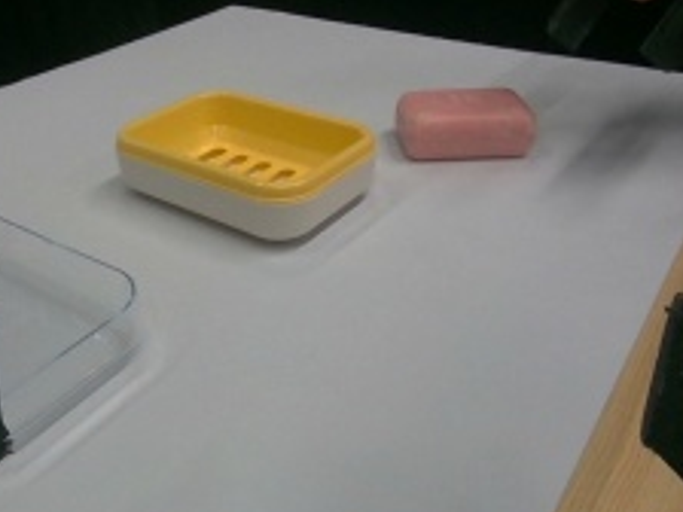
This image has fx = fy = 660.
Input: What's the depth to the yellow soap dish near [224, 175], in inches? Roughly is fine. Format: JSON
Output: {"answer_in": 13}
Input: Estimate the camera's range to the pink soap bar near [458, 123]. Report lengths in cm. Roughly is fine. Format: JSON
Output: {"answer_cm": 39}
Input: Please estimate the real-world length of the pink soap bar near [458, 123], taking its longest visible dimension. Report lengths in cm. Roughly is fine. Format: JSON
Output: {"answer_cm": 8}
